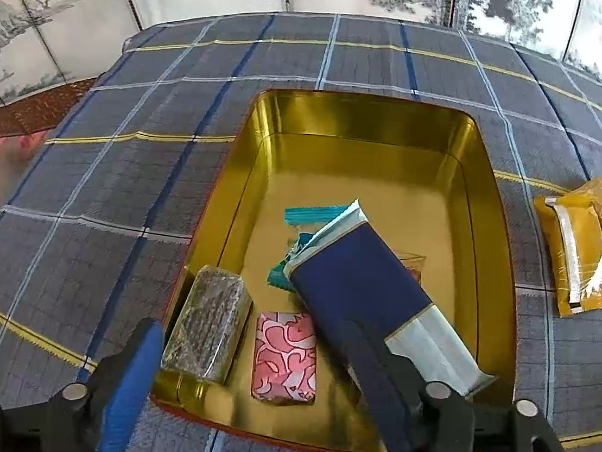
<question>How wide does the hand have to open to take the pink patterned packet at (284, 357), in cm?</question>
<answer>3</answer>
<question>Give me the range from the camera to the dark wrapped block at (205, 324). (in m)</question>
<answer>0.17</answer>
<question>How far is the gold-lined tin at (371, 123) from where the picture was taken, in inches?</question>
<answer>10</answer>
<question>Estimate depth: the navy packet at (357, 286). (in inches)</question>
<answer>6</answer>
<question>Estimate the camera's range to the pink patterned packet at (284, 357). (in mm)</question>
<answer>160</answer>
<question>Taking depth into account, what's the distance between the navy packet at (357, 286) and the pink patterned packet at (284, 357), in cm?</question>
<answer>5</answer>
